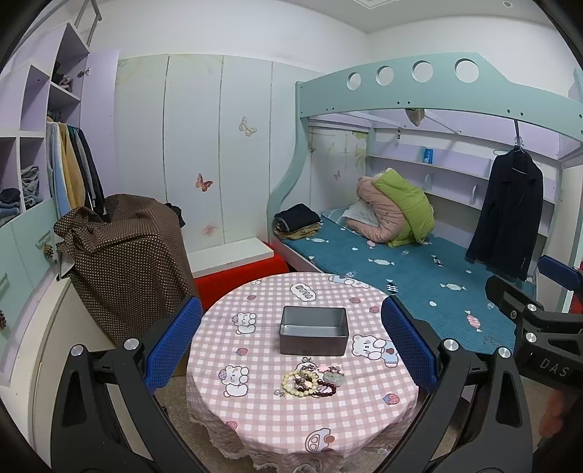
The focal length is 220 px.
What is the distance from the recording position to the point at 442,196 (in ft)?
5.006

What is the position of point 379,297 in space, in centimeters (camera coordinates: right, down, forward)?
(26.2, 18.9, 61.8)

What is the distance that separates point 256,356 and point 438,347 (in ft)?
1.483

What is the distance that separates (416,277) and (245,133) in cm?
149.9

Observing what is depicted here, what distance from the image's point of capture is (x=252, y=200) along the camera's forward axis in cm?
170.4

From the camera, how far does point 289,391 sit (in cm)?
35.1

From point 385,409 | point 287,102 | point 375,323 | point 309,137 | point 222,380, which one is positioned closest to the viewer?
point 385,409

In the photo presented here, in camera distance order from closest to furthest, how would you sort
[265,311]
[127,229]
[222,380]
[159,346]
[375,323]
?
[159,346], [222,380], [375,323], [265,311], [127,229]

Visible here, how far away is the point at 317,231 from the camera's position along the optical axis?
5.910ft

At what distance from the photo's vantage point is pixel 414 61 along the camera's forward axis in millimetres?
711

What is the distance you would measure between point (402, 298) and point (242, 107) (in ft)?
5.249

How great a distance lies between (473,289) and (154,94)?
2347mm

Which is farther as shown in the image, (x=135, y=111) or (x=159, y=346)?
(x=135, y=111)

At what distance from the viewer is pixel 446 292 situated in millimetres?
997

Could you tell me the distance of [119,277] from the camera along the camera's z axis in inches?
26.17

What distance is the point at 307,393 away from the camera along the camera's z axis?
0.339 m

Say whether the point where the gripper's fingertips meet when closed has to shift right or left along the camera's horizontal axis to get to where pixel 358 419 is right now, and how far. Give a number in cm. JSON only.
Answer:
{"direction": "right", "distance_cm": 11.8}

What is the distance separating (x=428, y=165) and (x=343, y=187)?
2.832 ft

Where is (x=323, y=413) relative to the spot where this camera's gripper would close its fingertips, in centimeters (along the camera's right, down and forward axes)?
(5.5, 28.7, 17.4)

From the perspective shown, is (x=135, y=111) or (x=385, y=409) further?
(x=135, y=111)

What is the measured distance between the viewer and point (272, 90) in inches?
57.42

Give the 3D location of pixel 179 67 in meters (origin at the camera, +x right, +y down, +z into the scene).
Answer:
(-0.761, -1.130, 1.053)

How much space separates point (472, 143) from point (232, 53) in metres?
1.973

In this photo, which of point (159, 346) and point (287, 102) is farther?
point (287, 102)

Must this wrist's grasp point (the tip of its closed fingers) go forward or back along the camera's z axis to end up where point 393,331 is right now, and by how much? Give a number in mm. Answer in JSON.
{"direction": "back", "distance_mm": 34}

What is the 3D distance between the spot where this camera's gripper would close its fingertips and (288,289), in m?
0.557

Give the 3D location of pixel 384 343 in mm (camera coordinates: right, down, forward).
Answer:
(219, 258, 452)
